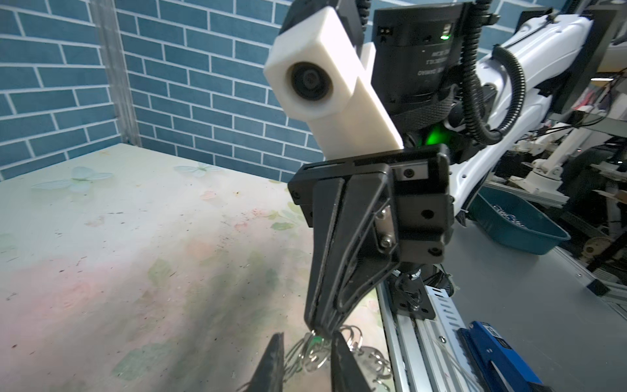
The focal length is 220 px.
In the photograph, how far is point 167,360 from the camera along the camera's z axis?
0.772ft

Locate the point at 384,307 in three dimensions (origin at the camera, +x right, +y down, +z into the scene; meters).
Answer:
(0.127, 0.139, 0.351)

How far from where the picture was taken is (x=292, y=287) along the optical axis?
34.5 cm

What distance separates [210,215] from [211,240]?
72mm

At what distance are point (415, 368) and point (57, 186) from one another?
0.686 m

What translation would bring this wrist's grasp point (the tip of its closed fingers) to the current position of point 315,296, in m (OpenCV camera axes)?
(0.006, -0.015, 0.008)

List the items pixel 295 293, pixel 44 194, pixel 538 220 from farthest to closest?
pixel 538 220 → pixel 44 194 → pixel 295 293

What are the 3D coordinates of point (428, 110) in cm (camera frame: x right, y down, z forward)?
(8.7, -6.8, 15.4)

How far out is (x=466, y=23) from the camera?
5.12 inches

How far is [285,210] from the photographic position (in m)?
0.516

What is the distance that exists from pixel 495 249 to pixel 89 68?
43.29 inches

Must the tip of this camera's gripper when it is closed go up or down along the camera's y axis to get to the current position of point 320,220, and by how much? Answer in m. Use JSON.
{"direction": "up", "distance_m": 0.048}

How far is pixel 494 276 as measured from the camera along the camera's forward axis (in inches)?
18.50

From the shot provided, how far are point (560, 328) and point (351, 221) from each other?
0.546 meters

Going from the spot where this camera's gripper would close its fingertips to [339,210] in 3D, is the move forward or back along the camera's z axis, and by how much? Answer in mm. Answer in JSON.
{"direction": "forward", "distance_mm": 26}

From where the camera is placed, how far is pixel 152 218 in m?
0.408

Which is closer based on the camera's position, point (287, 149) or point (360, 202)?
point (360, 202)

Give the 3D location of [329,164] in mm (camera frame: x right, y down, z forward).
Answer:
(16, -31, 147)

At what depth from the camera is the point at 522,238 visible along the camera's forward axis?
55.4 centimetres

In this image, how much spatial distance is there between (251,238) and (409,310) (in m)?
0.291

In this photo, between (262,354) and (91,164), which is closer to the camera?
(262,354)

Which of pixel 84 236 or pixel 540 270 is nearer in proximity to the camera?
pixel 84 236

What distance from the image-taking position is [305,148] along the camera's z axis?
0.652 m

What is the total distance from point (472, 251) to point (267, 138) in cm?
60.8

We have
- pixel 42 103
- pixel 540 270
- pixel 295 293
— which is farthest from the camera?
pixel 540 270

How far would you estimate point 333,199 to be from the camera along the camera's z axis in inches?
4.83

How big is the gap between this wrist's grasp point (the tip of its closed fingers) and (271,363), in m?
0.022
